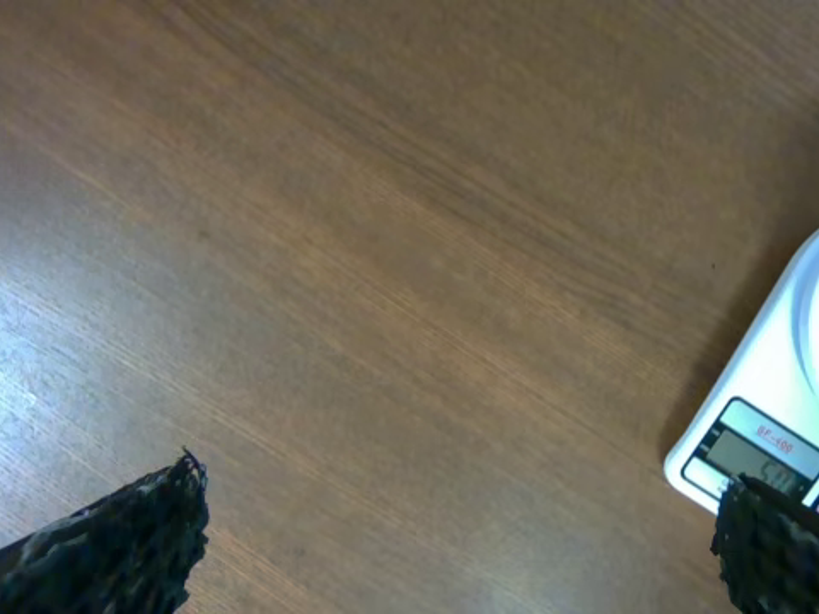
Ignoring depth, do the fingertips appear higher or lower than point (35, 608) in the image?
The fingertips are higher in the image.

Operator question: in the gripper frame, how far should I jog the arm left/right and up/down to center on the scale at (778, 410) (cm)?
Shift 17.1 centimeters right and 11.4 centimeters down.

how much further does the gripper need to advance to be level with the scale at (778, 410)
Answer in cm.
About 18.1 centimeters, forward only.

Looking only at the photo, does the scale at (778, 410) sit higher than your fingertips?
Yes.

